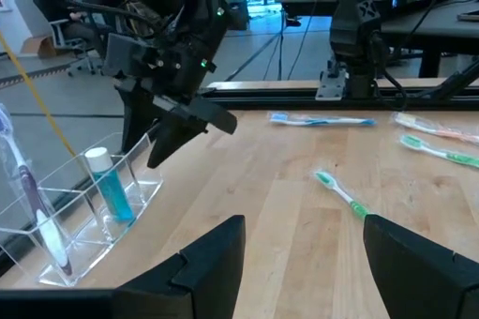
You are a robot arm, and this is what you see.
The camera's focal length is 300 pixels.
What's the spacing between the jaw tips and the purple-and-white toothbrush located at (27, 187)? around 32.0 centimetres
